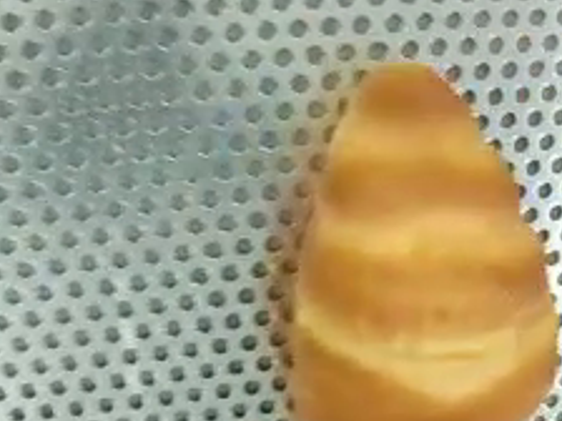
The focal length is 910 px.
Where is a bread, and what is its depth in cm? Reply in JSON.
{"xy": [417, 309], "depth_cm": 20.3}
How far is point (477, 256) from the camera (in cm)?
20.4
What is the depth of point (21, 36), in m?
0.212
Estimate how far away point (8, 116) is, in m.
0.219
